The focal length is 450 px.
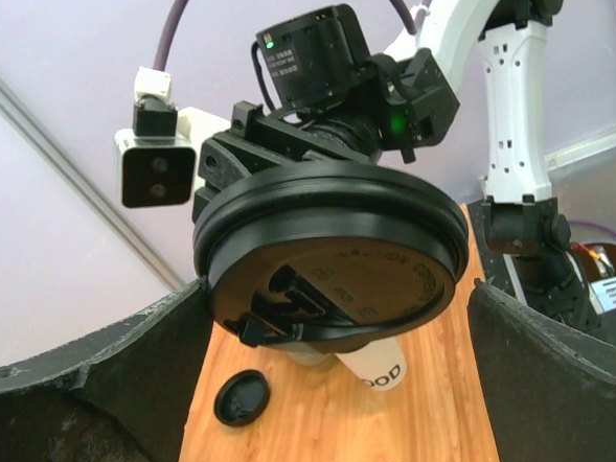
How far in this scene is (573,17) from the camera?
66.2cm

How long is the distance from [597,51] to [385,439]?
0.668 m

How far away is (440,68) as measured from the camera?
355 millimetres

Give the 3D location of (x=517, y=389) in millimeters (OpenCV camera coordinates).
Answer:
(50, 38, 104)

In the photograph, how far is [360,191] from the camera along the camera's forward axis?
113 mm

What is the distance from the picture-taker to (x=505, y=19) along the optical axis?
1.509 ft

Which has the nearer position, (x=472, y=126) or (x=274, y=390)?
(x=274, y=390)

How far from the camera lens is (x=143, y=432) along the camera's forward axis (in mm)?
99

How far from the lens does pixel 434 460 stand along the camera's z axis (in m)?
0.483

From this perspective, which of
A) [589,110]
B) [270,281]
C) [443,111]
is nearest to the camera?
[270,281]

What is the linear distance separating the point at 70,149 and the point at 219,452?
2.159 ft

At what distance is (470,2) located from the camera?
38.9cm

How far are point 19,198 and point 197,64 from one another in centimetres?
41.0

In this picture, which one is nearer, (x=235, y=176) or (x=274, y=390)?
(x=235, y=176)

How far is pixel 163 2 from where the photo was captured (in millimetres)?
752

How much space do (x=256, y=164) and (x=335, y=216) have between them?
0.437 feet

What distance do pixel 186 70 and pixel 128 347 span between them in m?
0.797

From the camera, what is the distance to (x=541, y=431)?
0.091 metres

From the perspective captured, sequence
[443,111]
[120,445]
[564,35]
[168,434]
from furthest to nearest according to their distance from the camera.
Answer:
[564,35], [443,111], [168,434], [120,445]

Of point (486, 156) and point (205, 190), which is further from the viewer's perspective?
point (486, 156)

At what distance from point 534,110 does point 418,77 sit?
0.221m

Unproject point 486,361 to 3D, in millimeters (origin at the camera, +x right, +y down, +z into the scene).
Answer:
(52, 38, 126)

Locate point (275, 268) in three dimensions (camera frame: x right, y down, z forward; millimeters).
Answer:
(-9, 10, 126)
